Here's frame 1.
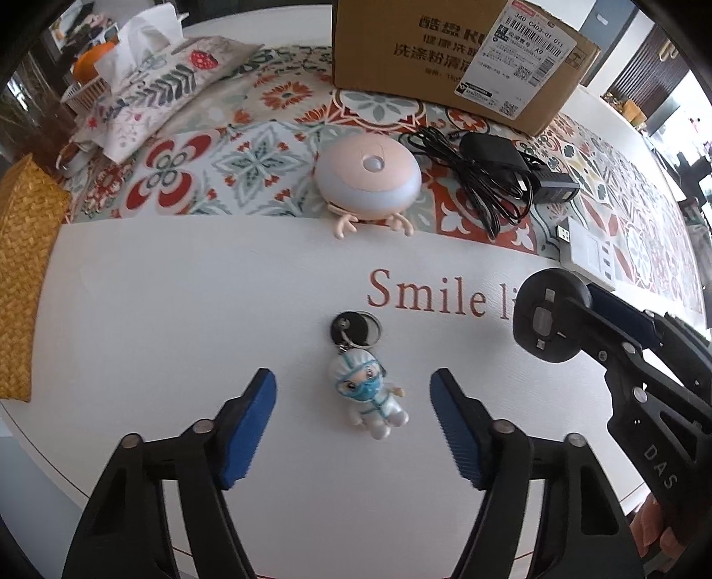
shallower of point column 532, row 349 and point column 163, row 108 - Point column 532, row 349.
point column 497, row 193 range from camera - 198 mm.
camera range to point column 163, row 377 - 149 mm.
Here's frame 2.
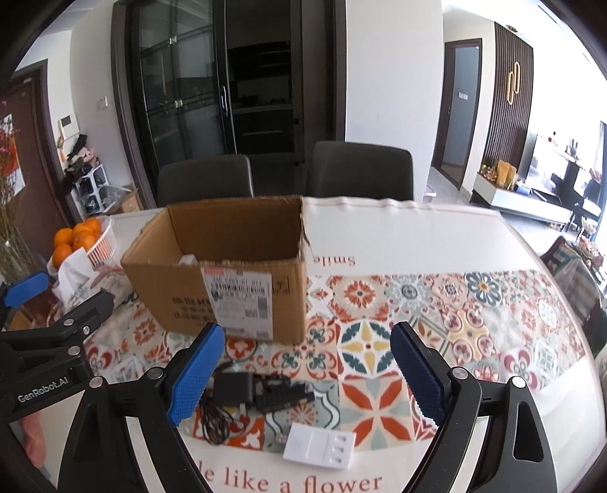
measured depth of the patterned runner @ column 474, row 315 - 336 mm.
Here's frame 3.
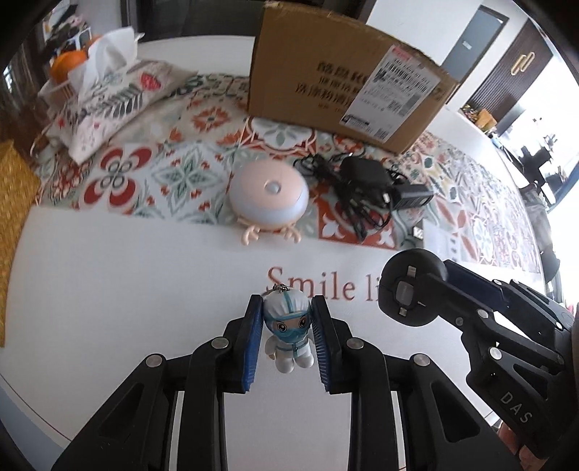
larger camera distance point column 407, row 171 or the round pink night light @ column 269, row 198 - Point column 407, row 171.
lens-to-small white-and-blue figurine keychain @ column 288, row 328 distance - 108 mm.
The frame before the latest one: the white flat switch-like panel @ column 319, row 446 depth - 201 mm.
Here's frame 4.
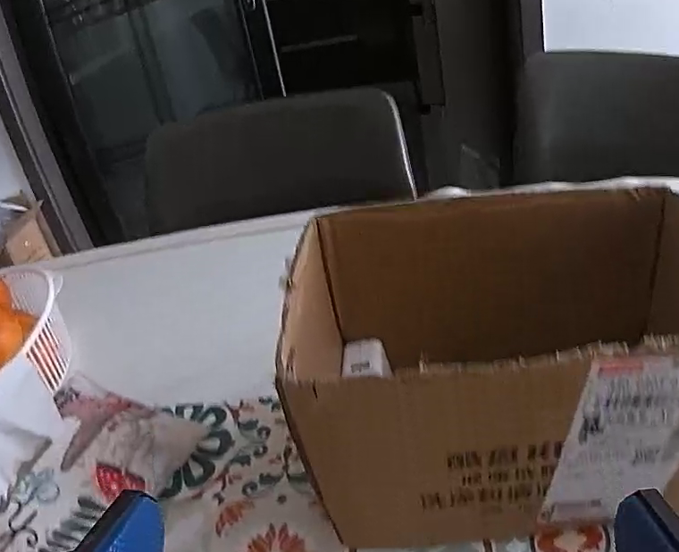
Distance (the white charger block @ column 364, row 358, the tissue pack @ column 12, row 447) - 252 mm.
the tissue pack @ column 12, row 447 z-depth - 306 mm.
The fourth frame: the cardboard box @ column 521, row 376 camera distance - 209 mm.
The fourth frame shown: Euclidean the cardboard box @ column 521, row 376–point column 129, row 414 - 288 mm.
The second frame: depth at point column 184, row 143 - 1352 mm.
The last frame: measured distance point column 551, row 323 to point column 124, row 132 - 1581 mm.
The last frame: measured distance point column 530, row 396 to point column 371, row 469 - 86 mm.
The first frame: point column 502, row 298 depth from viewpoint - 175 mm.
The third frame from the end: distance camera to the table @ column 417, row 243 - 491 mm.
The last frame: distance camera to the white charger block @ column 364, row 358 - 373 mm.
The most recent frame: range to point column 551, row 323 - 371 mm.
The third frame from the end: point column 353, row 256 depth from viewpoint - 461 mm.
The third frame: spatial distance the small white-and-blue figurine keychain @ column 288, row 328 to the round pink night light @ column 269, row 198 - 109 mm.
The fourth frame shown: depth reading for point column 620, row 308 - 359 mm.
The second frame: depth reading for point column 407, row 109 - 1104 mm.
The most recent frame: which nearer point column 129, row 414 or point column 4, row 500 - Point column 4, row 500.
